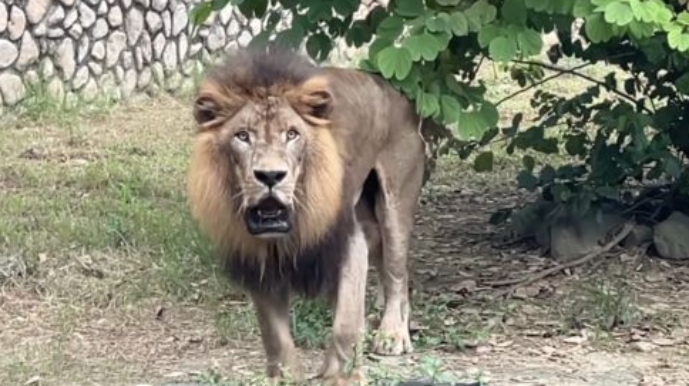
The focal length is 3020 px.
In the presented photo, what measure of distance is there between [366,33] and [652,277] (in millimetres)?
2450

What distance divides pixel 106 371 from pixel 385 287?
163 centimetres

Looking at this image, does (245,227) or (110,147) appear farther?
(110,147)

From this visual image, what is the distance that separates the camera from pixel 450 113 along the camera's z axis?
1231 cm

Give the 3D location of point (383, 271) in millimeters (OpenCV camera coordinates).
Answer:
(169, 339, 13076)

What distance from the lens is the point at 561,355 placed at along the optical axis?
12.5m

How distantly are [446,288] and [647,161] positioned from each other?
1541mm

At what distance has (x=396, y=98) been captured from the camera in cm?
1273

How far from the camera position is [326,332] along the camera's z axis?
42.1 feet

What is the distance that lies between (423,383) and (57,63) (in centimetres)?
1390

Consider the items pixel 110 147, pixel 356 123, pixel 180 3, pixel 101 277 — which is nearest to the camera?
pixel 356 123

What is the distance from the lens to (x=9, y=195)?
1700 cm

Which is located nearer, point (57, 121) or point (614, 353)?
point (614, 353)

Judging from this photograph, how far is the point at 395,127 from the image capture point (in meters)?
12.8

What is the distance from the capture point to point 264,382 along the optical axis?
31.3ft

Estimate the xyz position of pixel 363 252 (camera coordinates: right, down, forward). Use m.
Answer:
(0.07, 0.22, 10.92)

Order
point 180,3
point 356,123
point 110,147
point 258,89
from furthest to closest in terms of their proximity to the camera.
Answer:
point 180,3
point 110,147
point 356,123
point 258,89

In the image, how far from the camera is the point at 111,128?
22.0m

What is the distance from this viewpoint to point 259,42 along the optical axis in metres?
11.8

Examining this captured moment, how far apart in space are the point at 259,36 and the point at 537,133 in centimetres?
315

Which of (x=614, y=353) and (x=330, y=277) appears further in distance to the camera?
(x=614, y=353)

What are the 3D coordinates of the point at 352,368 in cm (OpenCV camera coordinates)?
(3, 58, 1001)

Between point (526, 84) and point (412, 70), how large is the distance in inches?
186
